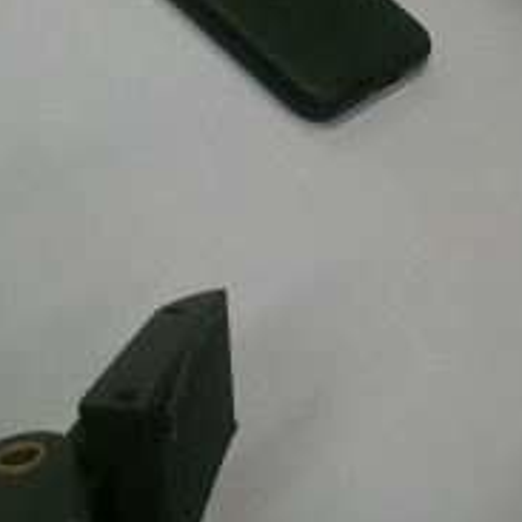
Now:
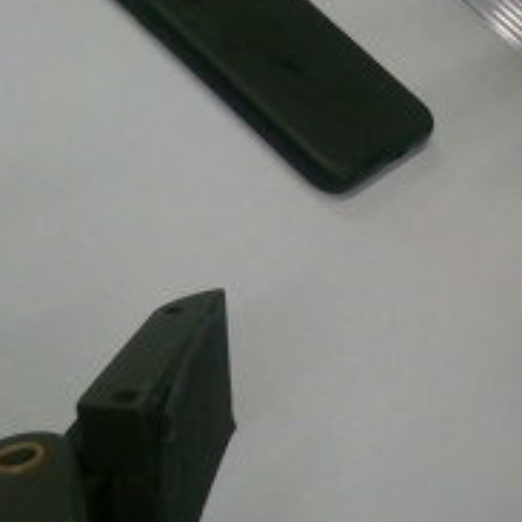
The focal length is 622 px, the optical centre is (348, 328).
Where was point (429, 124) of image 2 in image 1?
[426, 45]
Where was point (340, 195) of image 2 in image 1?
[325, 124]
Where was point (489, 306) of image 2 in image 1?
[490, 242]
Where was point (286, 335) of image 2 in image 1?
[264, 273]
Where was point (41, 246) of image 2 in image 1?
out of view
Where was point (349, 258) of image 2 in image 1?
[335, 190]
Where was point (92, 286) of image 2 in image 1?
[47, 221]
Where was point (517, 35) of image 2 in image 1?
out of view
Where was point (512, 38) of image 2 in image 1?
out of view
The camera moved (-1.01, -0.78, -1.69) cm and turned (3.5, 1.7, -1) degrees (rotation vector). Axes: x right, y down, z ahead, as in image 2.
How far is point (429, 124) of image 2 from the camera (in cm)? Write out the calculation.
Same point in image 1: (426, 45)
Lens distortion: small
With the camera's turn undone = (426, 45) rotated by (-3.5, -1.7, 1) degrees = (410, 92)
Parallax in y = 92 − 124 = -32 px
Pixels from centre = 92 − 328 = -236 px
Depth = (focal length × move down − pixels from centre × move ahead) ÷ parallax = (622 × (-0.78) − (-236) × (-1.69)) ÷ (-32) = (-485.16 − 398.84) ÷ (-32) = -884 ÷ (-32) = 27.6 cm
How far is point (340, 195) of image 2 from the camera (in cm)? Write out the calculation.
Same point in image 1: (325, 124)
Lens distortion: small
With the camera's turn undone = (325, 124) rotated by (-3.5, -1.7, 1) degrees = (310, 165)
Parallax in x = 310 − 340 = -30 px
Pixels from centre = 310 − 348 = -38 px
Depth = (focal length × move right − pixels from centre × move ahead) ÷ parallax = (622 × (-1.01) − (-38) × (-1.69)) ÷ (-30) = (-628.22 − 64.22) ÷ (-30) = -692.44 ÷ (-30) = 23.1 cm
